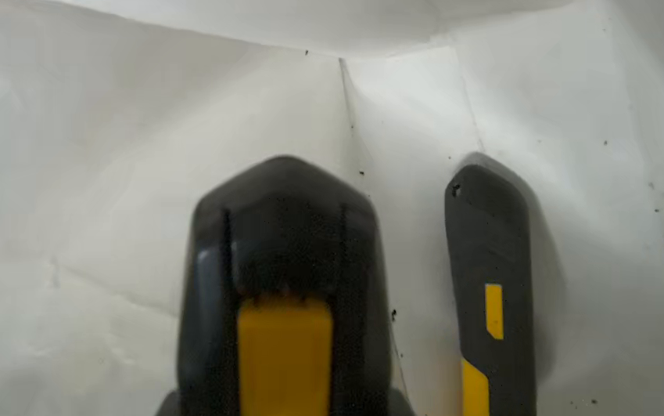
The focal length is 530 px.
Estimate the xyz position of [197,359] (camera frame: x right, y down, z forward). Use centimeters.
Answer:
(-1.9, 1.9, 7.6)

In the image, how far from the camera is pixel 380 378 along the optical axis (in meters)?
0.082

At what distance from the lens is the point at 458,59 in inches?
10.10

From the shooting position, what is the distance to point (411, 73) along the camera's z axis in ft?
0.868

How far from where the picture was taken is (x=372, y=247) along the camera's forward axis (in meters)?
0.075

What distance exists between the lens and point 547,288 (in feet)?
0.848

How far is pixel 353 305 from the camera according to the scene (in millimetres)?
76

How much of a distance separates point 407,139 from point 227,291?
209mm

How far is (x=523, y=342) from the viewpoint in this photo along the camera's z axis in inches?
10.01

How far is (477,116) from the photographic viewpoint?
0.258 m

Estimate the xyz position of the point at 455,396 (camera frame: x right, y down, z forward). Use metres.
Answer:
(0.058, 0.083, 0.277)

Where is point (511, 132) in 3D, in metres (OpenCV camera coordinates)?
(0.084, -0.035, 0.253)

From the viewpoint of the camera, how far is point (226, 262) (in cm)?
7.2
